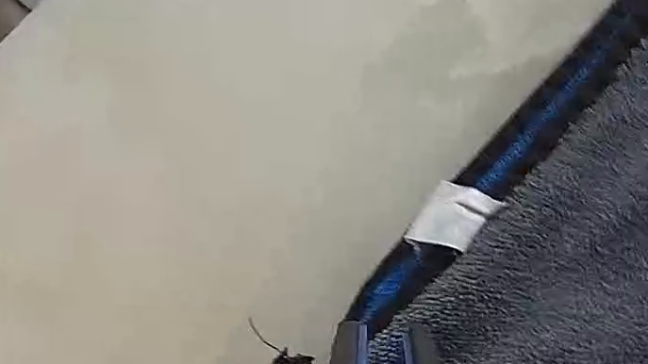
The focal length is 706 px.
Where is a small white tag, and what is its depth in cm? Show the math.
Pixel: (451, 215)
Endpoints: (435, 246), (473, 189)
Span in pixels = sqrt((473 - 435)^2 + (246 - 189)^2) = 69 px
Actual span: about 2.0 cm
Depth = focal length * actual span / span in pixels = 706 * 2.0 / 69 = 20.5 cm
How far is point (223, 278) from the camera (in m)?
0.23
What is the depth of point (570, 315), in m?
0.17
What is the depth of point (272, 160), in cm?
25.5
